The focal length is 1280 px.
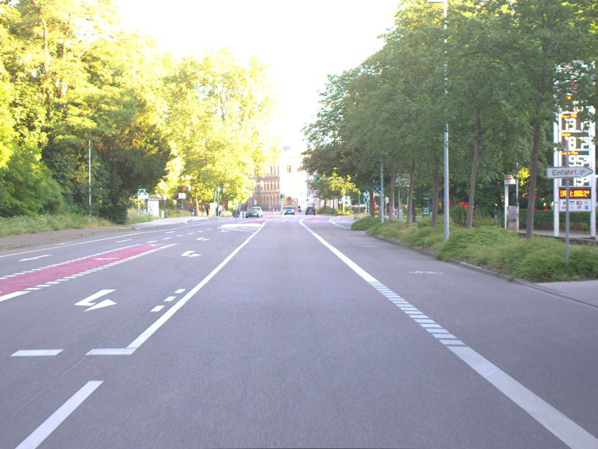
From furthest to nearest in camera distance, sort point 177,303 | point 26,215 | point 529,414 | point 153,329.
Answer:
point 26,215 > point 177,303 > point 153,329 > point 529,414

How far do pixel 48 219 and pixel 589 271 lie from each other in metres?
52.3

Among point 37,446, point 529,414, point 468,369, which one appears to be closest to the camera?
point 37,446

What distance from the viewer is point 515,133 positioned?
38.9 m

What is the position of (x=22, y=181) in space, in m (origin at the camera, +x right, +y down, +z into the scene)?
(-15.52, -2.38, 71.82)

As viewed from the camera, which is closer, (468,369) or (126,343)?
(468,369)

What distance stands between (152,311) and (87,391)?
25.4 ft

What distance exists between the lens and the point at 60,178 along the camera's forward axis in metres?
76.9

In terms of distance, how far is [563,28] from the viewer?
29.5 m

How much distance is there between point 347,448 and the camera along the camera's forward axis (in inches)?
322

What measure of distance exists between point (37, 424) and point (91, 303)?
36.9ft

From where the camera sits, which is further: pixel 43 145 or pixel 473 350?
pixel 43 145

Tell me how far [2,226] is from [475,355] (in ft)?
178

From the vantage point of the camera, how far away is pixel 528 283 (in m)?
27.0

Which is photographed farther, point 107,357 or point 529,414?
point 107,357

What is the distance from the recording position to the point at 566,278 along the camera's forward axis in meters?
26.4

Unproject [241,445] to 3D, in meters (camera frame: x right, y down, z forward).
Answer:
(-0.37, 1.40, 8.17)

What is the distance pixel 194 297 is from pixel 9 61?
59143 millimetres

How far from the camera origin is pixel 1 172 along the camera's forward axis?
61.8 metres

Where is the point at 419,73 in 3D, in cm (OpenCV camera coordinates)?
(455, -568, 4848)

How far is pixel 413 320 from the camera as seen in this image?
17390 mm

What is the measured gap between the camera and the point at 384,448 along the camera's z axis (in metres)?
8.10

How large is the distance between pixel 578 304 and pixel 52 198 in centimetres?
6041
